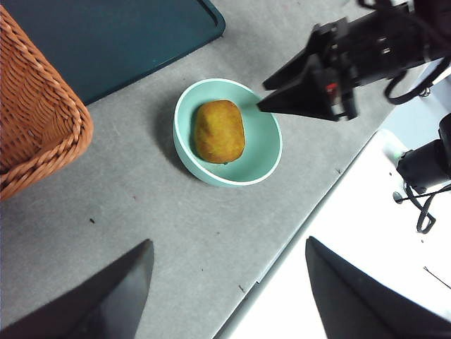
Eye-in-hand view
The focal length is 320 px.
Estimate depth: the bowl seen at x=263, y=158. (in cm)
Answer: 35.5 cm
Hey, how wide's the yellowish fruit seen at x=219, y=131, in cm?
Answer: 5.3 cm
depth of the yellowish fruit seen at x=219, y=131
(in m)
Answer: 0.328 m
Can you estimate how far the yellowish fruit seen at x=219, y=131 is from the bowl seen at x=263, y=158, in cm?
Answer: 6.1 cm
